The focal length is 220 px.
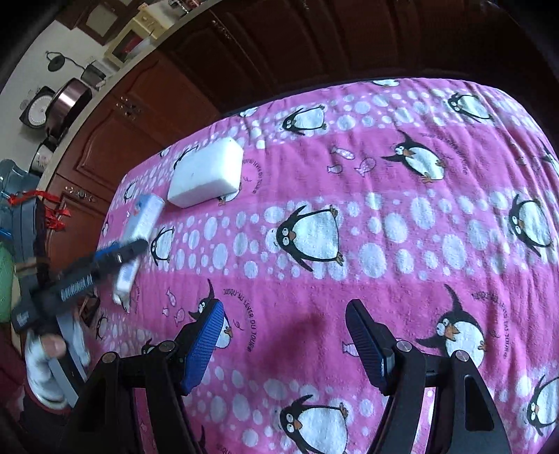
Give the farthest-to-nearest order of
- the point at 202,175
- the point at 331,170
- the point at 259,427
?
the point at 202,175
the point at 331,170
the point at 259,427

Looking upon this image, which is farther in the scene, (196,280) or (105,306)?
(105,306)

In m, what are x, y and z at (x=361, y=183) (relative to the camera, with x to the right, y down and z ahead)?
(0.063, -0.051, 0.157)

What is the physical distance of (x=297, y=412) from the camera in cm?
12.1

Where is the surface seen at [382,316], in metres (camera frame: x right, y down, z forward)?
(0.064, 0.044, 0.123)

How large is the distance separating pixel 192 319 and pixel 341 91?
0.986ft

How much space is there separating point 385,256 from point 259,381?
13.0 centimetres

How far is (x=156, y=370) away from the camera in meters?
0.060

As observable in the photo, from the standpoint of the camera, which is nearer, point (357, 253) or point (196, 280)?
point (357, 253)

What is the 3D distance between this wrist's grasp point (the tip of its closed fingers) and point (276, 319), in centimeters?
3.0

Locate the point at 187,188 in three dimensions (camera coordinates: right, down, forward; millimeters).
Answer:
(-101, -64, 209)

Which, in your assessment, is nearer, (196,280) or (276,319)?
(276,319)

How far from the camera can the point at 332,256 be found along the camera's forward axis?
15.1cm

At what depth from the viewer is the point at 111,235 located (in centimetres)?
34.9

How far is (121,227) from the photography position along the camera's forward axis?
33.6cm

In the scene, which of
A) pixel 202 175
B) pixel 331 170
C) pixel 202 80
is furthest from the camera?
pixel 202 80

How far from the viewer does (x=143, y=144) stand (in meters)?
0.758

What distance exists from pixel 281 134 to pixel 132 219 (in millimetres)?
192

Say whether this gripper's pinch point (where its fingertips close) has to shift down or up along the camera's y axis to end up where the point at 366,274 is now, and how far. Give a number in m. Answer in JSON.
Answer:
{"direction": "up", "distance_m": 0.019}

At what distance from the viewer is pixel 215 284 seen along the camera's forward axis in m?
0.189

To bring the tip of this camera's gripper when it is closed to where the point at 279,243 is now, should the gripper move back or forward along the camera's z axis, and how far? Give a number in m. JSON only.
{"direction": "forward", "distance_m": 0.044}

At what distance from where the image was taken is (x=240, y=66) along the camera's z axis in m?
0.816

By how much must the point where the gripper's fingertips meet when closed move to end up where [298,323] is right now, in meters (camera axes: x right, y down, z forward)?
(0.011, 0.017, 0.017)

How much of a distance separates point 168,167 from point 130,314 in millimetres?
241

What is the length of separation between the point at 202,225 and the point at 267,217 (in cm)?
8.2

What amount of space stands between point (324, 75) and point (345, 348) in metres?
1.200

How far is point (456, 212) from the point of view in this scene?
0.117m
